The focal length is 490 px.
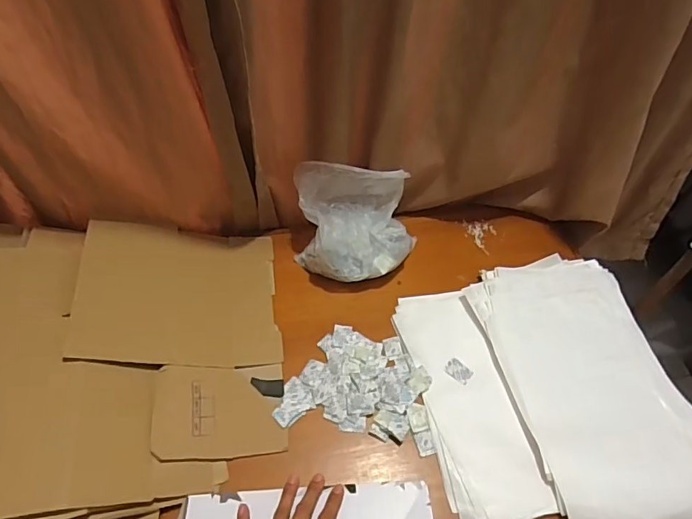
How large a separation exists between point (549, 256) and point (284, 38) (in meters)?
0.602

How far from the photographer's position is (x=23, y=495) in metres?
0.570

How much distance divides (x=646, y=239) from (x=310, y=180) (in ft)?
2.450

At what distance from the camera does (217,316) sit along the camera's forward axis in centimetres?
80.6

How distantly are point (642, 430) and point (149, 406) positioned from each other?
71.0 cm

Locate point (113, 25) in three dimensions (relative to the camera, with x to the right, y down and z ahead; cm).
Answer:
(-27.1, -27.4, 57.0)

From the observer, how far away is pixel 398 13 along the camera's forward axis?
2.020 ft

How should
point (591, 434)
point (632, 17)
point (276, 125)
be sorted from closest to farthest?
point (632, 17)
point (591, 434)
point (276, 125)

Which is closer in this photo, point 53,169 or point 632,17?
point 632,17

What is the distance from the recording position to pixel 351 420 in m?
0.723

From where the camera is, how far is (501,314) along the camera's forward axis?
2.674ft

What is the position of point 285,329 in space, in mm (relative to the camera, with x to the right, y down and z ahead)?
(-102, 117, 821)

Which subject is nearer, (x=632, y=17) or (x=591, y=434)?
(x=632, y=17)

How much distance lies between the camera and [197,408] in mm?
706

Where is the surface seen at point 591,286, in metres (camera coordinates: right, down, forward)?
(0.441, 0.049, 0.869)

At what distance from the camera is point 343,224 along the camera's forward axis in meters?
0.841

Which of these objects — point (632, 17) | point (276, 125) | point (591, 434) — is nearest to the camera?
point (632, 17)

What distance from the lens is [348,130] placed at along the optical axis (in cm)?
77.9

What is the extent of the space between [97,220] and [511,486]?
30.00 inches

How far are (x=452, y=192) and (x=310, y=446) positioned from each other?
517mm

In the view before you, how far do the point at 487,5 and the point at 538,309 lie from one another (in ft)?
1.583

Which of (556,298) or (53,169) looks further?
(556,298)

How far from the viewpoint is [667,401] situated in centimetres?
73.3
